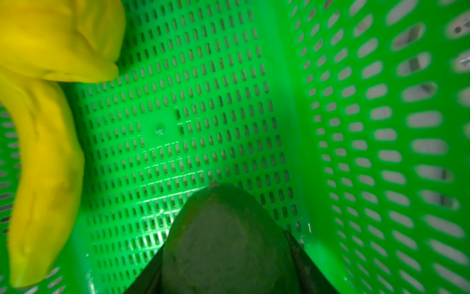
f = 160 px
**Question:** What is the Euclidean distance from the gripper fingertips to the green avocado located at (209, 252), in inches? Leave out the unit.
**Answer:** 1.5

